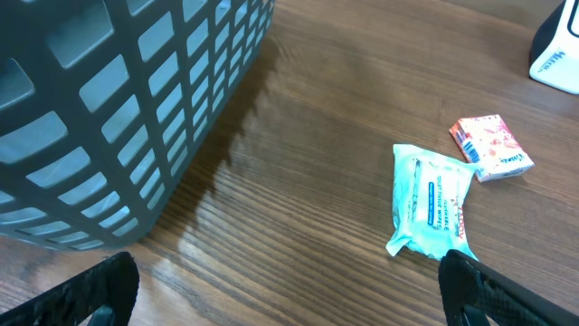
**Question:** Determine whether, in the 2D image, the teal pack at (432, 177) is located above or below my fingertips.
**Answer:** above

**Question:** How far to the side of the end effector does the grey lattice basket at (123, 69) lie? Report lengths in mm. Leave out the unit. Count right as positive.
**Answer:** -71

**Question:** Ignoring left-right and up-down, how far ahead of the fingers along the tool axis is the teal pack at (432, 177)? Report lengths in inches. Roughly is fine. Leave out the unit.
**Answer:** 7

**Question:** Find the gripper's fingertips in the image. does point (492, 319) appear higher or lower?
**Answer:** lower

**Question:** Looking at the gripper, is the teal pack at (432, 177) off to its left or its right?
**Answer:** right

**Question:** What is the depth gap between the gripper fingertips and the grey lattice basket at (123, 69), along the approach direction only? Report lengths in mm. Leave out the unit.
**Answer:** 60

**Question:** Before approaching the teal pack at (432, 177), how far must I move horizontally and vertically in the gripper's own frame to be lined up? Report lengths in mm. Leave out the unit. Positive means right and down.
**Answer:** 136, 62

